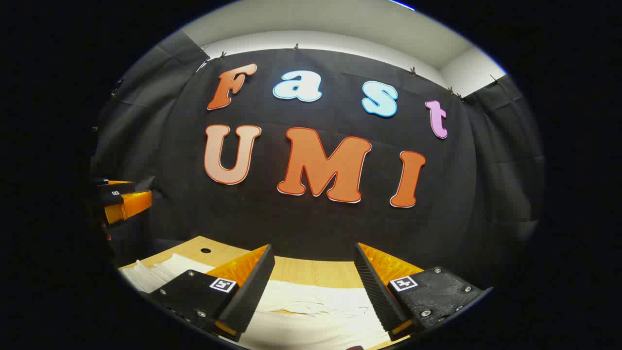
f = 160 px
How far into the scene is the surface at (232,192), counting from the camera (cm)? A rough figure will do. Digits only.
63
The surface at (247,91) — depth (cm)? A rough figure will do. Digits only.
63
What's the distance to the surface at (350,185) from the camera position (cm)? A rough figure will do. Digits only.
69
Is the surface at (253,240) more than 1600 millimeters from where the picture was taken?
No
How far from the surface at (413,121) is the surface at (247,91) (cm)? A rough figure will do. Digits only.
94
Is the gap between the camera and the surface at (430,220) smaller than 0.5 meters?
No
